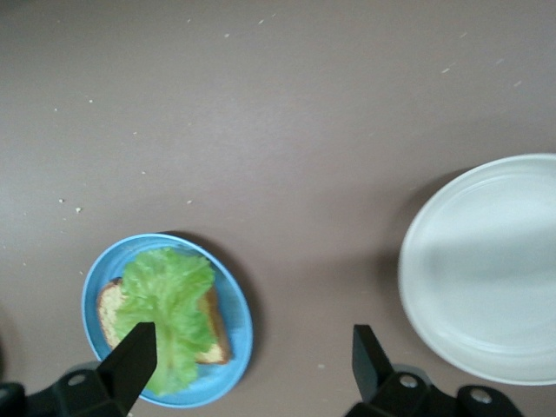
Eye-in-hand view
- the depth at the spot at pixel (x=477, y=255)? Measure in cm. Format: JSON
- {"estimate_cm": 29.6}
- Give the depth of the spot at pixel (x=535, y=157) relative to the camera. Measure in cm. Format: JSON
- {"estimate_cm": 26.7}
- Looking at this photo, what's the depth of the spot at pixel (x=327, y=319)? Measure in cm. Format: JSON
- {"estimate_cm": 34.1}
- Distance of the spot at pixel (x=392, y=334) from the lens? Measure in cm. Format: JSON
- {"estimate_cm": 33.0}
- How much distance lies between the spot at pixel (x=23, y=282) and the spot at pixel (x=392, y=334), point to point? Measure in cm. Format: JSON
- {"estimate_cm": 44.0}
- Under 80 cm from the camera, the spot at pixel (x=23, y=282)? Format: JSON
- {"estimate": true}
